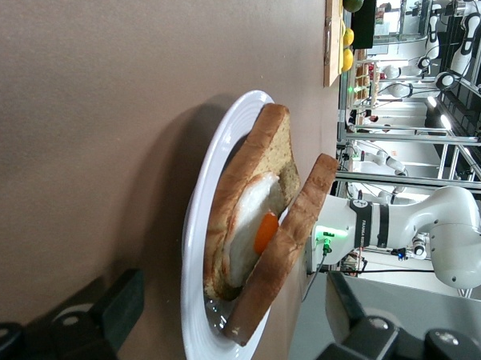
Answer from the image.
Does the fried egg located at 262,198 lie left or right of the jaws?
Right.
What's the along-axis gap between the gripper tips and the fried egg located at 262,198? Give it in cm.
~7.2 cm.
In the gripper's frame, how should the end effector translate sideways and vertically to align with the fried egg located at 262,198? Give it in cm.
Right: 1.6 cm, up: 3.6 cm.
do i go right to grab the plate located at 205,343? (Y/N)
N.
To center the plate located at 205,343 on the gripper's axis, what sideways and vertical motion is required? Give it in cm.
Left: 1.9 cm, down: 4.3 cm.
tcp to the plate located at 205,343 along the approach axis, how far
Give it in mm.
~17 mm.
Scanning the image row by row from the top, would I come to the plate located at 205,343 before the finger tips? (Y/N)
N.
